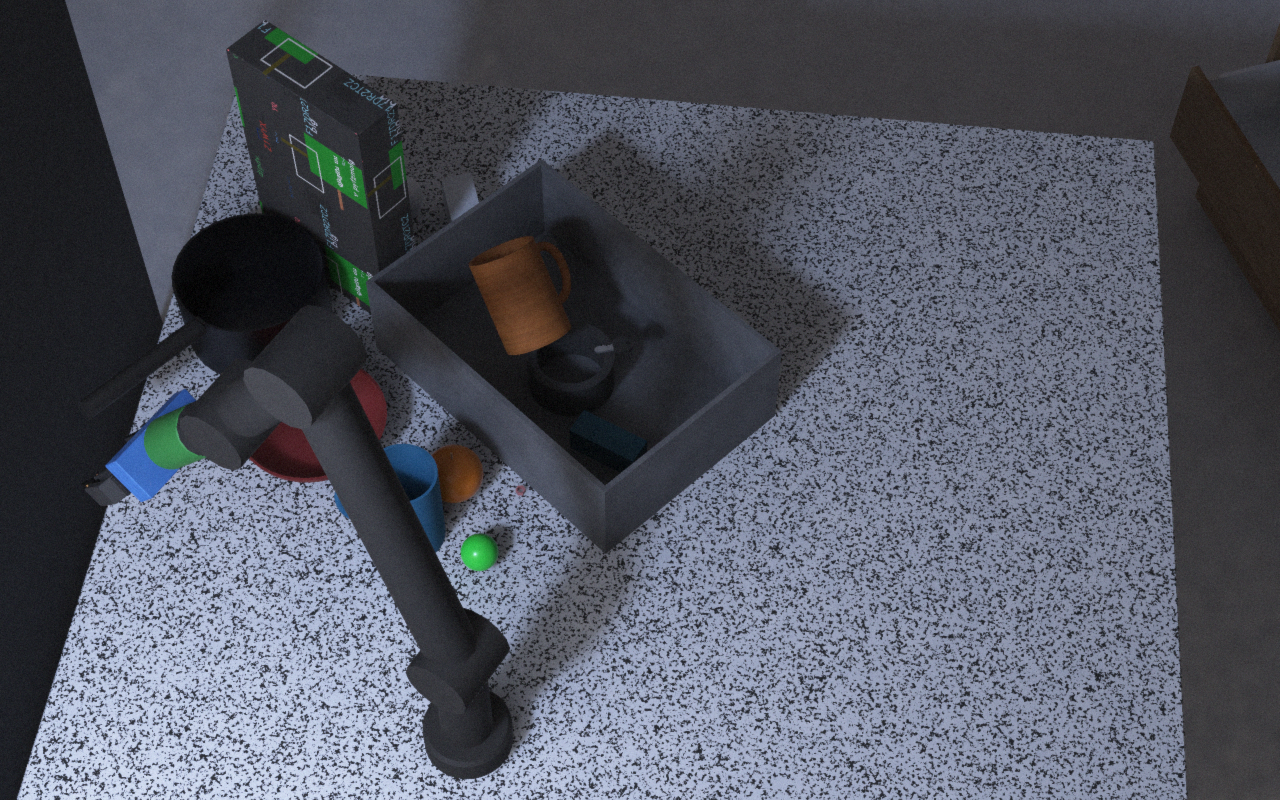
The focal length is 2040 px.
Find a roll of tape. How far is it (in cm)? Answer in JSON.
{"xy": [573, 393], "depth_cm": 223.1}
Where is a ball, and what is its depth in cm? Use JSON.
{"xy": [479, 552], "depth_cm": 212.5}
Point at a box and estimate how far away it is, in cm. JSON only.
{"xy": [324, 155], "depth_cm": 216.3}
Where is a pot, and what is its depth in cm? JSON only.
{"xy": [231, 294], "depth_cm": 236.3}
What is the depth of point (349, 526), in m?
2.185
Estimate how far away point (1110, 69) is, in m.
3.444
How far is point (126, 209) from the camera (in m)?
2.855
